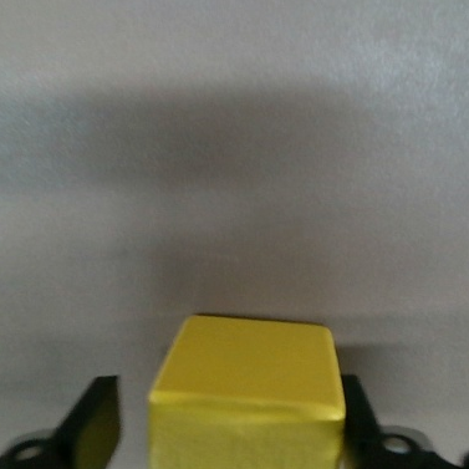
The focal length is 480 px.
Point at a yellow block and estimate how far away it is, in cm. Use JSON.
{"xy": [248, 409], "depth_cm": 12.2}
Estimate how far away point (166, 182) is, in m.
0.160
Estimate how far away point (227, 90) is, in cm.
15.2
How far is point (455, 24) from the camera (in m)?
0.141
